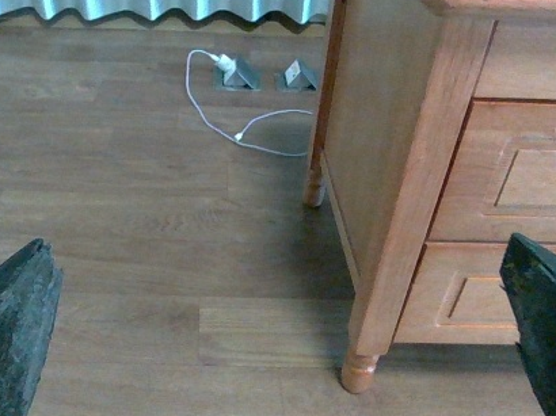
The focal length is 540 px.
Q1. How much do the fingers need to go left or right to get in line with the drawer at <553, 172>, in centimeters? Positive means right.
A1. +27.5

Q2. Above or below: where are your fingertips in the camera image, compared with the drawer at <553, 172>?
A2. below

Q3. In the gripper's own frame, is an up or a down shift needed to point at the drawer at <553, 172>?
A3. down

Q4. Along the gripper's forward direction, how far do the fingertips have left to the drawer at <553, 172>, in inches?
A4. 12.2

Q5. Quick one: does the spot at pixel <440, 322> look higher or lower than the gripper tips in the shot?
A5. lower

